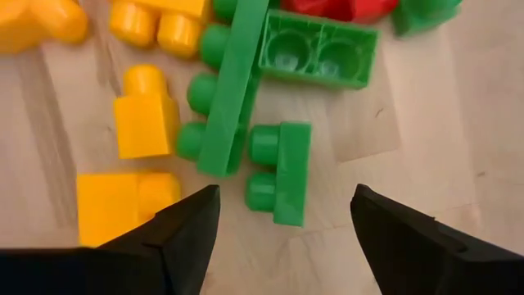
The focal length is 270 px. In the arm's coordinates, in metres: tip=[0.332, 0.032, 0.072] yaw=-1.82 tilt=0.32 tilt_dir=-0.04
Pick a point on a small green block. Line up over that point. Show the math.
Small green block: at (280, 173)
Going straight down, the gripper lands at: (286, 175)
Offset right in the image ≈ -0.004 m
Offset up in the image ≈ 0.001 m
Image right, in the arm's axes = (cos(yaw), sin(yaw)) = (cos(-1.82), sin(-1.82)) = (-0.247, -0.969)
Image up, in the arm's axes = (-sin(yaw), cos(yaw)) = (0.969, -0.247)
Move = offset right * image right + offset up * image up = -0.004 * (-0.247, -0.969) + 0.001 * (0.969, -0.247) = (0.002, 0.004) m
Target = tip + move = (0.332, 0.032) + (0.002, 0.004) = (0.334, 0.036) m
Distance to move = sqrt(0.002^2 + 0.004^2) = 0.004 m
Lined up before moving (within 0.02 m)? 0.004 < 0.02, so yes
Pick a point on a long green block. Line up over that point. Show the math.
Long green block: at (230, 85)
Going straight down, the gripper lands at: (286, 175)
Offset right in the image ≈ -0.033 m
Offset up in the image ≈ 0.052 m
Image right, in the arm's axes = (cos(yaw), sin(yaw)) = (cos(-1.82), sin(-1.82)) = (-0.247, -0.969)
Image up, in the arm's axes = (-sin(yaw), cos(yaw)) = (0.969, -0.247)
Move = offset right * image right + offset up * image up = -0.033 * (-0.247, -0.969) + 0.052 * (0.969, -0.247) = (0.059, 0.019) m
Target = tip + move = (0.332, 0.032) + (0.059, 0.019) = (0.391, 0.051) m
Distance to move = sqrt(0.059^2 + 0.019^2) = 0.062 m
Lined up before moving (within 0.02 m)? 0.062 >= 0.02, so no
